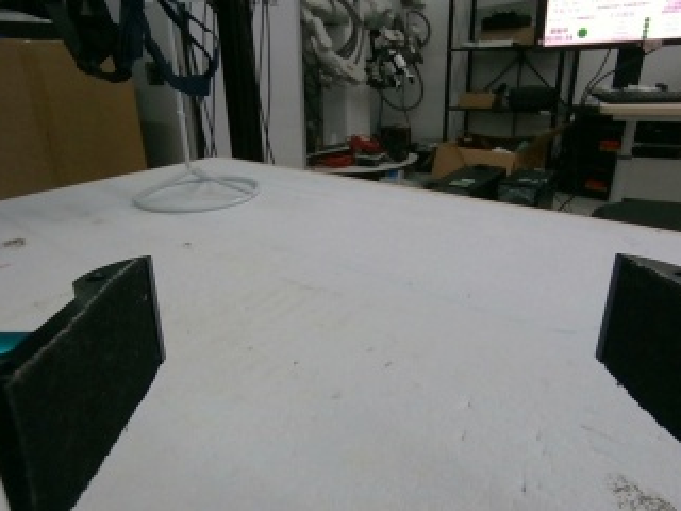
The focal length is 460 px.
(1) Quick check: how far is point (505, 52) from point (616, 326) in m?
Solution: Around 3.38 m.
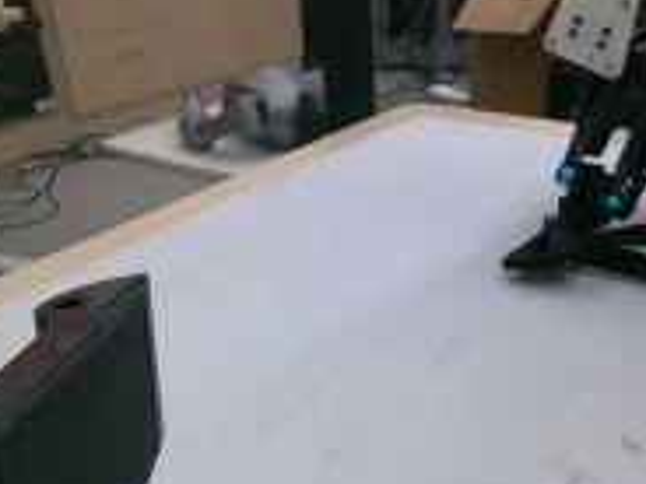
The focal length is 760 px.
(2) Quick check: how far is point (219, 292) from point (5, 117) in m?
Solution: Around 2.67 m.
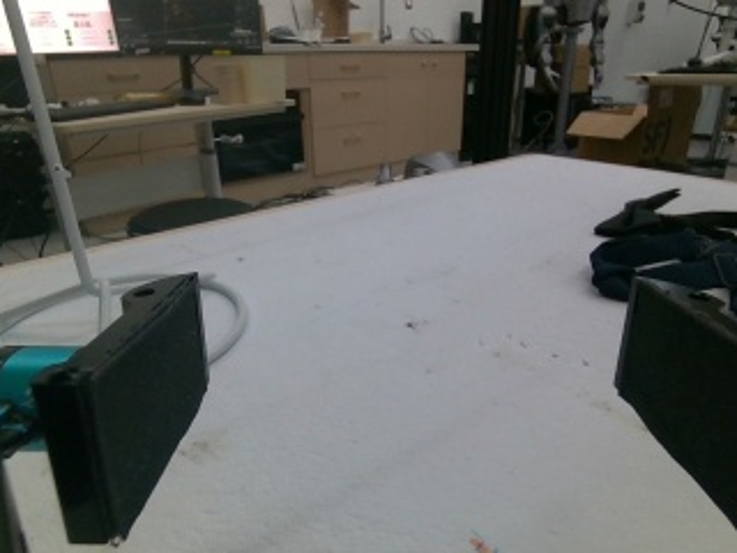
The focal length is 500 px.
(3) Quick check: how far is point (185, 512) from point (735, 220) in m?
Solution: Around 0.45 m.
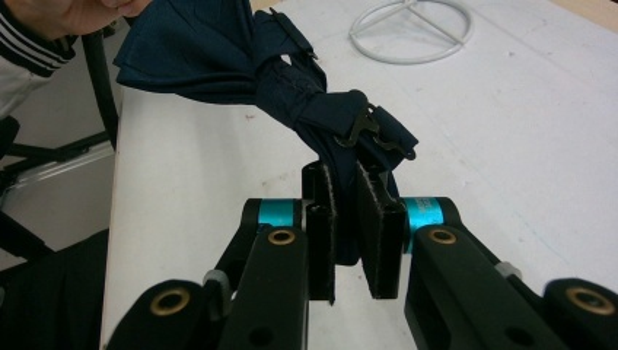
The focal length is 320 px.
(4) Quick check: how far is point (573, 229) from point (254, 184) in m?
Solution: Around 0.23 m.
